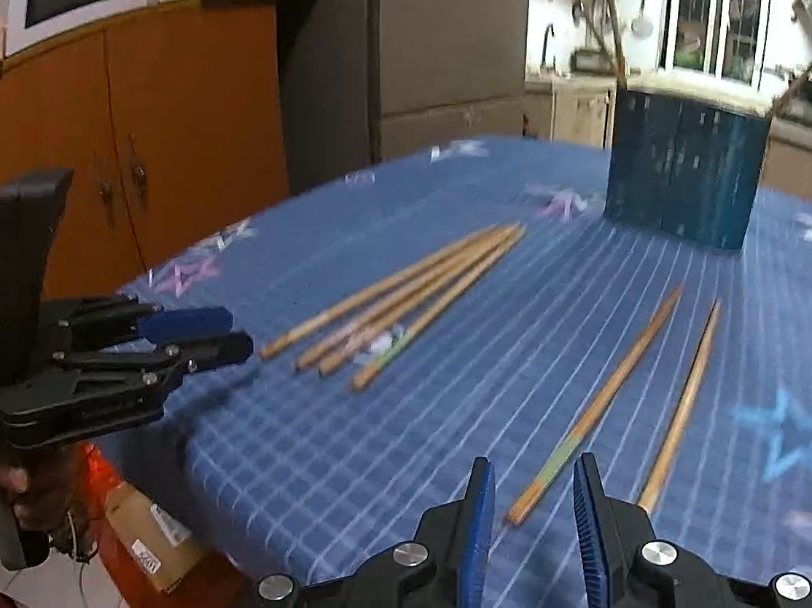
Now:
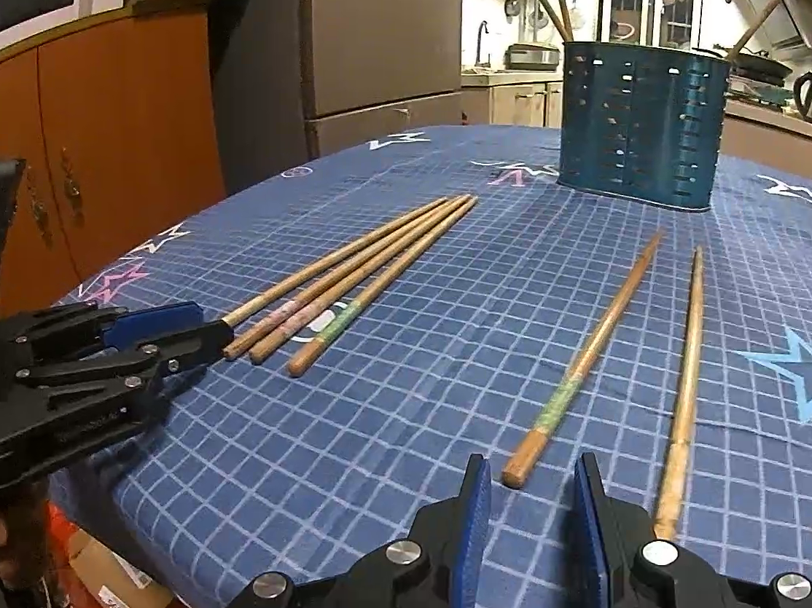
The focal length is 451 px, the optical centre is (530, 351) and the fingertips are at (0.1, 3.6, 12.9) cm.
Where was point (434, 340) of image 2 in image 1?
[473, 373]
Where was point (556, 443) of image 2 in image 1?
[554, 486]
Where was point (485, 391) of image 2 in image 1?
[508, 425]
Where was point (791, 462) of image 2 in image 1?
[745, 516]
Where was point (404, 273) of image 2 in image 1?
[453, 305]
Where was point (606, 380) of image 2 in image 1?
[606, 427]
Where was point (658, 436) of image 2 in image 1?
[638, 480]
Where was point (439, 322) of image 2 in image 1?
[479, 357]
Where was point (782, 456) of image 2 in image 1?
[738, 510]
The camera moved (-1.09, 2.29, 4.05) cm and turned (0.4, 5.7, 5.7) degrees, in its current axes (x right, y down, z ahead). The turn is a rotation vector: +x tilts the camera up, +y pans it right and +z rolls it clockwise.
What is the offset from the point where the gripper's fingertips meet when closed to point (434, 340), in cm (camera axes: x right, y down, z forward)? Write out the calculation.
In image 1: (473, 373)
Lens distortion: small
With the camera's turn undone = (473, 373) rotated by (-0.4, -5.7, -5.7) degrees = (429, 384)
Shift in y = 384 - 340 = 44 px
Pixels from centre = 384 - 351 = 33 px
Depth = (focal length * move down - pixels from centre * move ahead) / shift = (451 * 2.29 - 33 * 4.05) / 44 = (1032.79 - 133.65) / 44 = 899.14 / 44 = 20.4 cm
Right of the camera = (x - centre x) * depth / focal length = (434 - 530) * 20.4 / 451 = -4.3 cm
Down from the camera = (y - centre y) * depth / focal length = (340 - 351) * 20.4 / 451 = -0.5 cm
From the fingertips = (right, down, depth) - fingertips = (-4.3, -0.5, 20.4) - (0.1, 3.6, 12.9) = (-4.4, -4.1, 7.5) cm
Would closing now pinch that exact spot? no
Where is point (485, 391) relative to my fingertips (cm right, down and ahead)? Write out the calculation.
In image 1: (508, 425)
Lens distortion: small
With the camera's turn undone = (508, 425) rotated by (-0.4, -5.7, -5.7) degrees = (470, 433)
Shift in y = 433 - 391 = 42 px
Pixels from centre = 433 - 351 = 82 px
Depth = (focal length * move down - pixels from centre * move ahead) / shift = (451 * 2.29 - 82 * 4.05) / 42 = (1032.79 - 332.1) / 42 = 700.69 / 42 = 16.7 cm
Right of the camera = (x - centre x) * depth / focal length = (485 - 530) * 16.7 / 451 = -1.7 cm
Down from the camera = (y - centre y) * depth / focal length = (391 - 351) * 16.7 / 451 = 1.5 cm
From the fingertips = (right, down, depth) - fingertips = (-1.7, 1.5, 16.7) - (0.1, 3.6, 12.9) = (-1.8, -2.1, 3.8) cm
Would closing now pinch that exact spot? no
